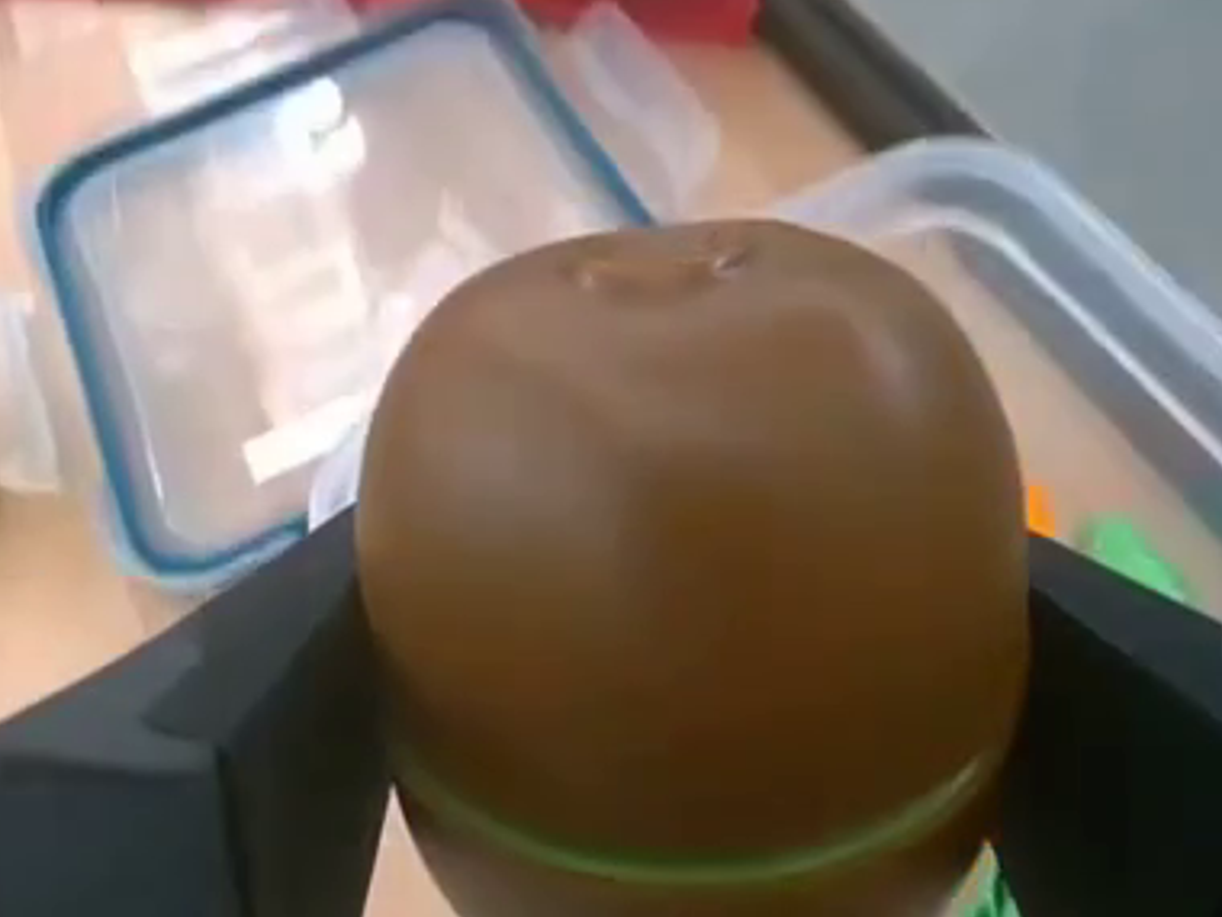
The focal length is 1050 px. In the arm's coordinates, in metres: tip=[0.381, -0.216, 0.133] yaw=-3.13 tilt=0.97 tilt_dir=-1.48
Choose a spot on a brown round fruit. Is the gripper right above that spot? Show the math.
Brown round fruit: pixel (689, 574)
Going straight down, the gripper lands at: (664, 570)
Error right in the image: about 0.002 m
Error up in the image: about -0.019 m
Image right, in the arm's axes = (cos(yaw), sin(yaw)) = (cos(-3.13), sin(-3.13)) = (-1.000, -0.012)
Image up, in the arm's axes = (-sin(yaw), cos(yaw)) = (0.012, -1.000)
Move = error right * image right + error up * image up = 0.002 * (-1.000, -0.012) + (-0.019) * (0.012, -1.000) = (-0.002, 0.019) m
Target = tip + move = (0.381, -0.216) + (-0.002, 0.019) = (0.379, -0.197) m
Distance to move = sqrt((-0.002)^2 + 0.019^2) = 0.019 m
Lined up (within 0.02 m)? 0.019 < 0.02, so yes
